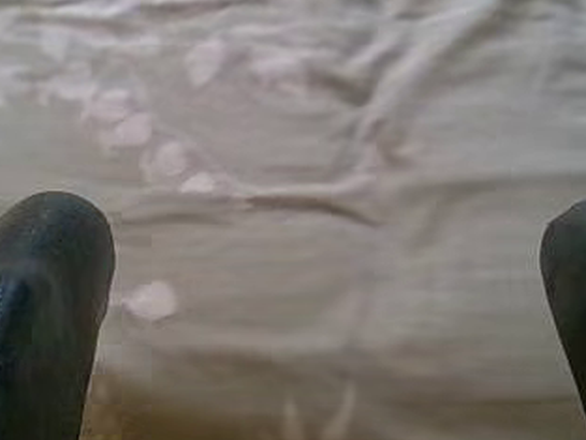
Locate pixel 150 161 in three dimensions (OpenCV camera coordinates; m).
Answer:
(-0.072, -0.029, 0.375)

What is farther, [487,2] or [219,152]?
[487,2]

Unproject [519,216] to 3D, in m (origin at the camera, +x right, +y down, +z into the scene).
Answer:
(0.109, -0.002, 0.368)

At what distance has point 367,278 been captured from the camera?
35.0 cm

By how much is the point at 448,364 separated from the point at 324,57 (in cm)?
17.8

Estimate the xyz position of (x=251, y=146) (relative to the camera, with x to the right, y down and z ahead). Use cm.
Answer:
(-2.2, -3.7, 38.2)

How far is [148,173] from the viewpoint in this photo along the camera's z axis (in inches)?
14.63

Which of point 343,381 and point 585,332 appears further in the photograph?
point 343,381

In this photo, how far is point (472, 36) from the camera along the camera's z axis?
16.64 inches

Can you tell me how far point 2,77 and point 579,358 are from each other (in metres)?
0.368

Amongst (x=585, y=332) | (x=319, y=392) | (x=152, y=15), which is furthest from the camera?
(x=152, y=15)

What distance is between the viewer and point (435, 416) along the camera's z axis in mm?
329

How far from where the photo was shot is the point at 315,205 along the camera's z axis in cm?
36.7

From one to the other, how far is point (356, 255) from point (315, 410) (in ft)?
0.242

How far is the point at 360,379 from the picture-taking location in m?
0.330

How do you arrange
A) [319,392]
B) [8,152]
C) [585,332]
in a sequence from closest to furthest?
[585,332]
[319,392]
[8,152]

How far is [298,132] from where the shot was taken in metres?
0.387

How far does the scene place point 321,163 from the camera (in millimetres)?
378

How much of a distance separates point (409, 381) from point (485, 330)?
0.138 ft

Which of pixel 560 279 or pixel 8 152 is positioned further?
pixel 8 152

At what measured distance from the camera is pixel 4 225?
0.090m

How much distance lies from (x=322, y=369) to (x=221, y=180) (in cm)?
10.5

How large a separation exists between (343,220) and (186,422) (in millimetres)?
118
